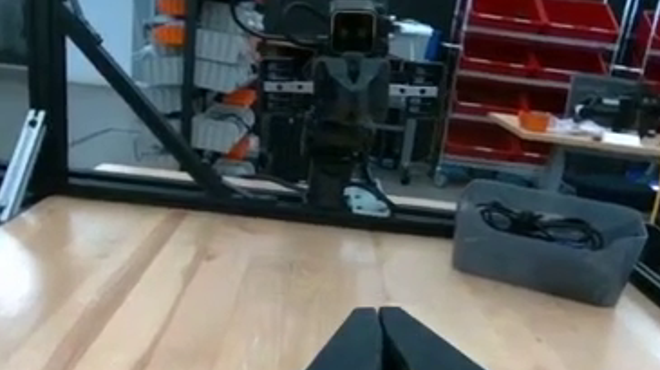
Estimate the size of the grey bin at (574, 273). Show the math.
Physical size ≈ 17.7 cm
Edges: (455, 225), (636, 261)
Size in the image = √((636 - 455)² + (261 - 225)²) = 185 px
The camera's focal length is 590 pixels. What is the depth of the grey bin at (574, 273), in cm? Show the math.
Distance = focal length · physical size / size in the image = 590 · 17.7 / 185 = 56.4 cm
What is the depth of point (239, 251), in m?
0.62
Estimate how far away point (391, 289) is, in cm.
57.6
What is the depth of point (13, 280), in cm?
50.2
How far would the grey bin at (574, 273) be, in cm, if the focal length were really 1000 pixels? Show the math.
Distance = focal length · physical size / size in the image = 1000 · 17.7 / 185 = 95.7 cm
